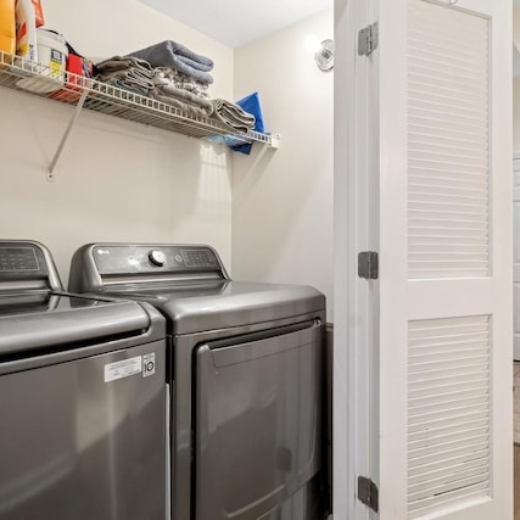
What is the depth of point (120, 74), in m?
1.49
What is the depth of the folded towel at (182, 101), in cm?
159.2
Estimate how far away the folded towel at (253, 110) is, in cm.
204.7
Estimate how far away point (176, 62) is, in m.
1.60
